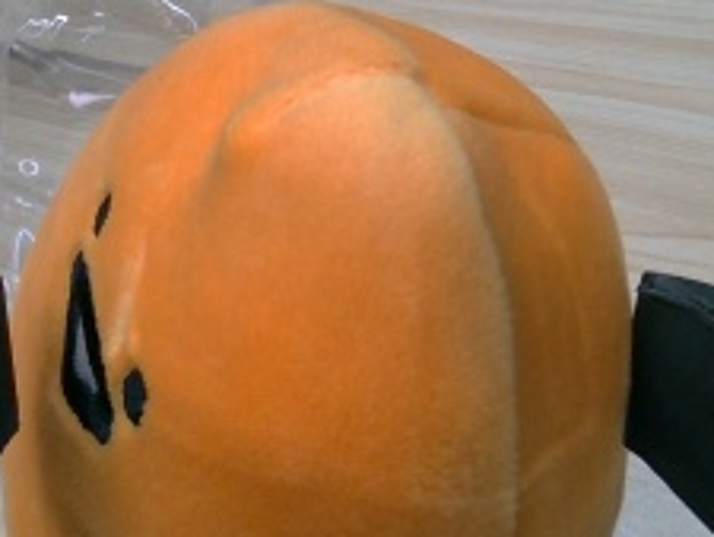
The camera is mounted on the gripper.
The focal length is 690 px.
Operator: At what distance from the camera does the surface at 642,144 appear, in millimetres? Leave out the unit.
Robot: 263
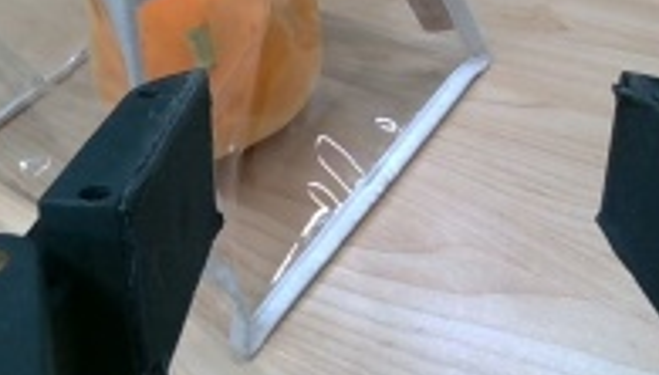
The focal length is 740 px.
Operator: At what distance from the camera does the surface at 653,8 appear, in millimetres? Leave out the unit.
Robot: 394
